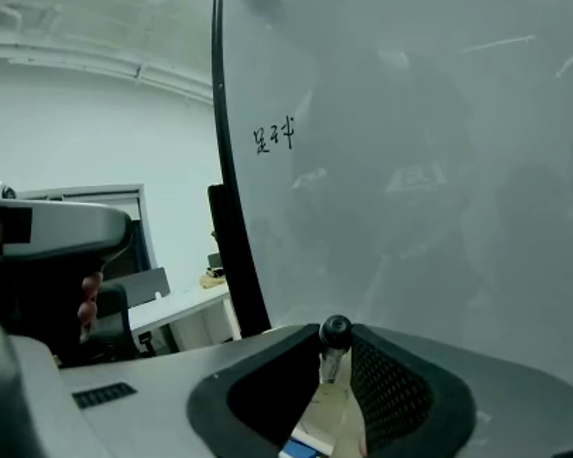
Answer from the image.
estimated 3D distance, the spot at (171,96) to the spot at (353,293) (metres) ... 2.969
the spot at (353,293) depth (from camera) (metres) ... 0.162
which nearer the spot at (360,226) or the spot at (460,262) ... spot at (460,262)
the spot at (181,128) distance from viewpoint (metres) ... 2.293
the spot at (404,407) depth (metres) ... 0.054
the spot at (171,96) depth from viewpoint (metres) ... 2.215
